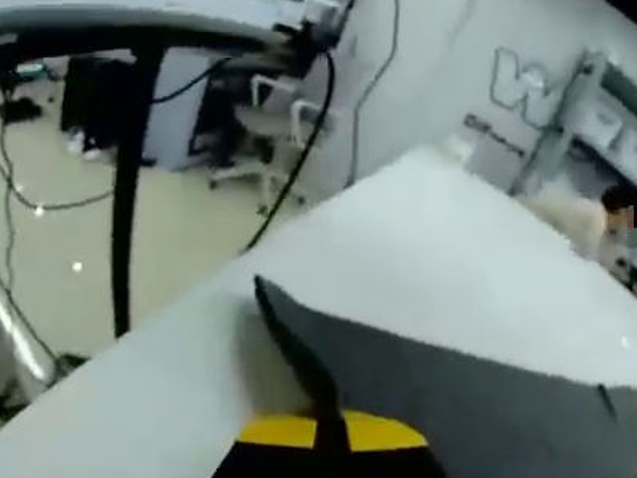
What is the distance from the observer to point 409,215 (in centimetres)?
38.0

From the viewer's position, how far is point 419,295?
0.795 ft

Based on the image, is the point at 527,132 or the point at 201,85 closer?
the point at 201,85

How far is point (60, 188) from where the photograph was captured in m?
1.429

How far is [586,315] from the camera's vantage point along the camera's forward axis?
37.5 centimetres

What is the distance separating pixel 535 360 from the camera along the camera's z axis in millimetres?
226

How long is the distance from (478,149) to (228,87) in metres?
1.867

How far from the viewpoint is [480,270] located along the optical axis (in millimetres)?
331

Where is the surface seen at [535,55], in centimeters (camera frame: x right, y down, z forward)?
(164.6, -146.1, 196.3)

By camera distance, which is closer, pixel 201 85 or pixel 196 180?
pixel 201 85

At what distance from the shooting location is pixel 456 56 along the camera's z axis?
221.3 cm

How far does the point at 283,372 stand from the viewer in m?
0.145

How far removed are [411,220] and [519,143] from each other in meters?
2.485

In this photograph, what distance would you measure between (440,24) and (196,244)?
2.138 m

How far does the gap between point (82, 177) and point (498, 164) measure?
285.6cm

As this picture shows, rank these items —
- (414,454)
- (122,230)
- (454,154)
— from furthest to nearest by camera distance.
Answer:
(454,154), (122,230), (414,454)

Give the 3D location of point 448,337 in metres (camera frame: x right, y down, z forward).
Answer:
(0.088, 0.066, 0.211)

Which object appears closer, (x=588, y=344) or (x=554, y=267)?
(x=588, y=344)

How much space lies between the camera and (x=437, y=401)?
156mm

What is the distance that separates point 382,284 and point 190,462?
0.572ft

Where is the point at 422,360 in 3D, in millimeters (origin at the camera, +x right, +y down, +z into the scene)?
(61, 70, 183)

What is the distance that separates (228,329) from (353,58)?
2.487 meters

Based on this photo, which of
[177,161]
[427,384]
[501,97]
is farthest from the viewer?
[501,97]
